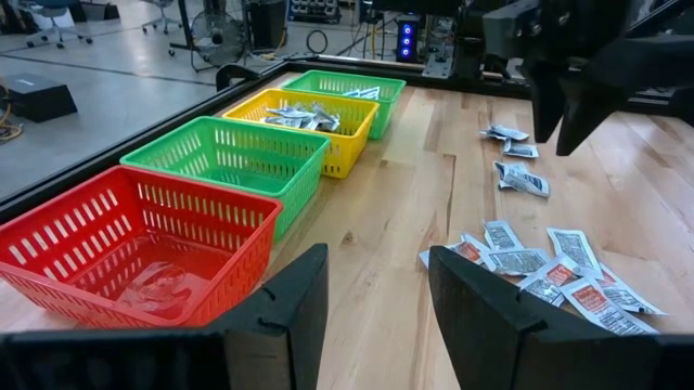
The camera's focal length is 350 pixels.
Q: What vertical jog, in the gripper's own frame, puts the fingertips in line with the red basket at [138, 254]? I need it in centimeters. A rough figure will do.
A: Down by 9 cm
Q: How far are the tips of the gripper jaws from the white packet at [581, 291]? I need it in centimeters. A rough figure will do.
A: Around 24 cm
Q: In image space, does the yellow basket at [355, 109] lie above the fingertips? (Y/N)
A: Y
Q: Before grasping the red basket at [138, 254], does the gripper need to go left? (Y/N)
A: Y
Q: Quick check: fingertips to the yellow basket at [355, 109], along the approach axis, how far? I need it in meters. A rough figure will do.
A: Around 0.40 m
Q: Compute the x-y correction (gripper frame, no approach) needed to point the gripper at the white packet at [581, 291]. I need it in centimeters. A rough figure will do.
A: Right by 17 cm, then down by 11 cm
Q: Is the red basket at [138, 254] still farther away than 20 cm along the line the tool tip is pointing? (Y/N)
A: N
